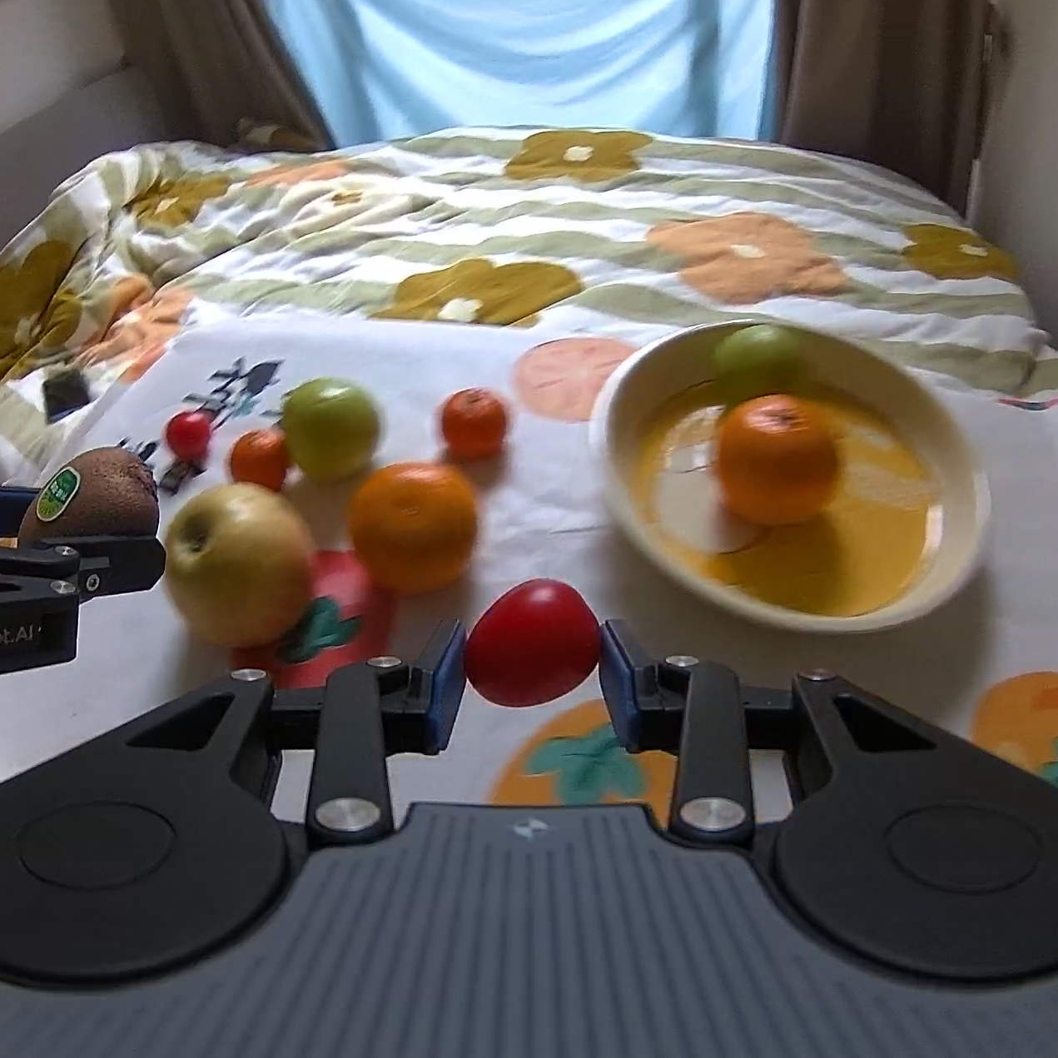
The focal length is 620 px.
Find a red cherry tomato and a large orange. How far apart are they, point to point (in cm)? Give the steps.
Red cherry tomato: at (530, 646), depth: about 12.3 cm
Large orange: at (415, 514), depth: about 24.9 cm
Gap across the image: about 5.0 cm
Depth gap = 24.9 - 12.3 = 12.6 cm
Distance = sqrt(gap across the image^2 + depth gap^2) = sqrt(5.0^2 + 12.6^2) = 13.6 cm
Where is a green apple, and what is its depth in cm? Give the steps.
Location: (332, 420)
Edge pixels: (319, 378), (345, 478)
Apparent size = sqrt((345 - 319)^2 + (478 - 378)^2) = 103 px
True size: about 5.3 cm
Depth = focal length * true size / apparent size = 620 * 5.3 / 103 = 31.9 cm
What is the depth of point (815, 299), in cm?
72.2
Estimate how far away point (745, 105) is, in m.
1.28
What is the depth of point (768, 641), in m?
0.24
